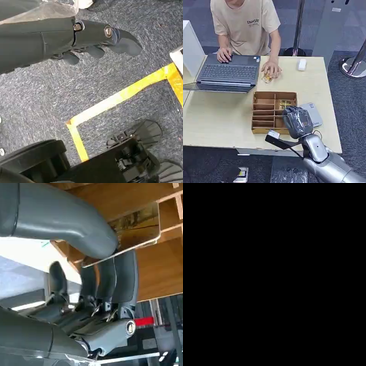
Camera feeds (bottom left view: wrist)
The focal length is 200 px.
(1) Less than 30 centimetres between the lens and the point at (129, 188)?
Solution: yes
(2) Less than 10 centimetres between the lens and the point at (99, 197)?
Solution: no
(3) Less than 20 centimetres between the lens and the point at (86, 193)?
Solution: yes
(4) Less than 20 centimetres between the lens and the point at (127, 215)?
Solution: yes
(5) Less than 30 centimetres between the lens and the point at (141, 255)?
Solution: yes
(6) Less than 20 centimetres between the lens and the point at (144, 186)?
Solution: yes
